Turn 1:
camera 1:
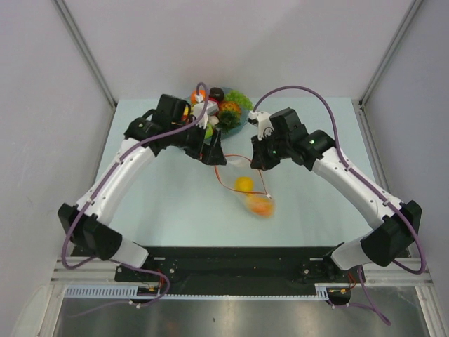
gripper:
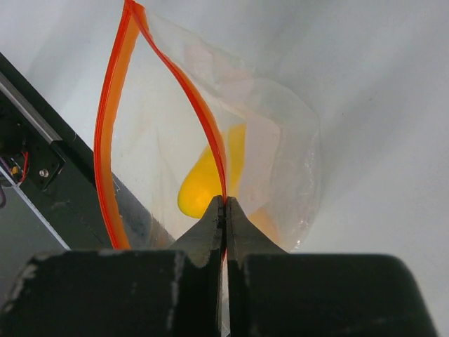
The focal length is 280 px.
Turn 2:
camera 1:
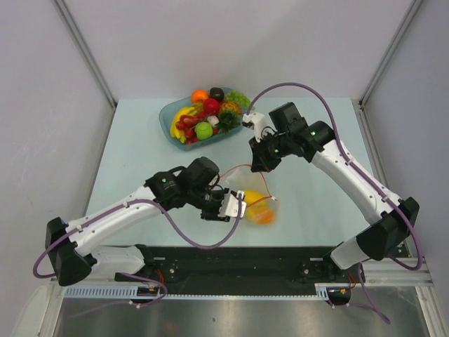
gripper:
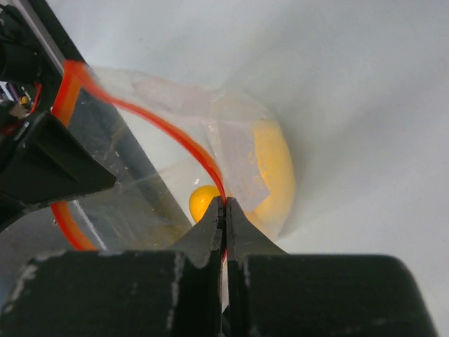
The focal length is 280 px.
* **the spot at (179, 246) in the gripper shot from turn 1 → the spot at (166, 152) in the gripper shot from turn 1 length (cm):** 33.0
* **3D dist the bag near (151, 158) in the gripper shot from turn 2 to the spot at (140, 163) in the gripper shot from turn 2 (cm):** 2.1
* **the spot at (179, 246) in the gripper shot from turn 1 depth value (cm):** 8.5
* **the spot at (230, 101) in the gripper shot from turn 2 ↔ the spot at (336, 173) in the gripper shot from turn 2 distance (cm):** 16.8
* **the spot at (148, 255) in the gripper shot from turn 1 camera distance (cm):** 3.6
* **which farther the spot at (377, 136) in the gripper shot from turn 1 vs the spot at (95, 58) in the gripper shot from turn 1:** spot at (95, 58) in the gripper shot from turn 1
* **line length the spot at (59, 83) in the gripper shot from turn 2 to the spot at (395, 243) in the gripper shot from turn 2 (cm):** 54.8
